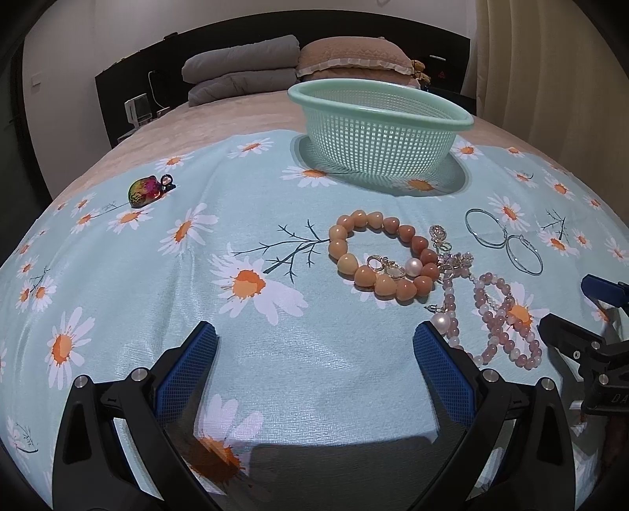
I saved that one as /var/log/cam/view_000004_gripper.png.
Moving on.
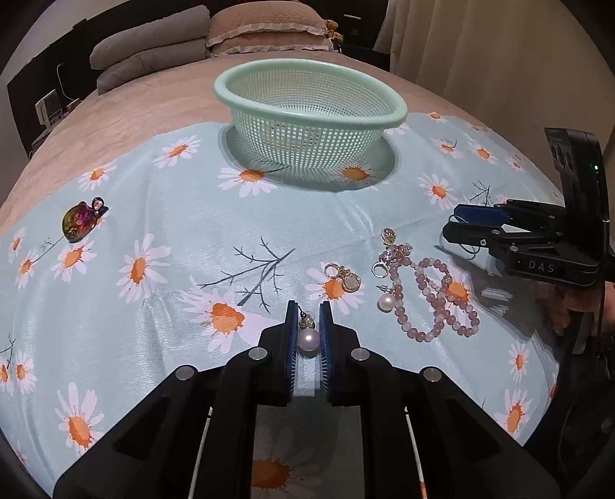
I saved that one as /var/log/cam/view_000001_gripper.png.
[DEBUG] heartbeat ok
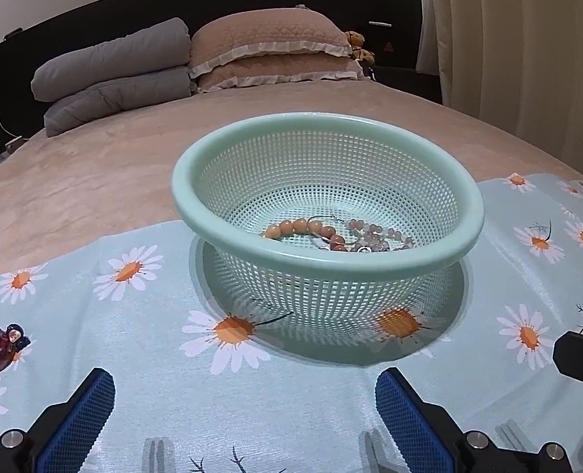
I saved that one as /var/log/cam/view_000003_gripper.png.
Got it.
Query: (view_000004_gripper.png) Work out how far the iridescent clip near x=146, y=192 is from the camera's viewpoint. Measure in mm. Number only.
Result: 218
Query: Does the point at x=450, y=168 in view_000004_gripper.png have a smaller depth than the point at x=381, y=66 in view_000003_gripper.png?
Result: Yes.
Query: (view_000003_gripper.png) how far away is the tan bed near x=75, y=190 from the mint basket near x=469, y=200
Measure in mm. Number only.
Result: 475
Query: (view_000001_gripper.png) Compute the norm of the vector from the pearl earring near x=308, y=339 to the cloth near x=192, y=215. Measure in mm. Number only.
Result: 132
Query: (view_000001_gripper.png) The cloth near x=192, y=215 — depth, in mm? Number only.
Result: 174
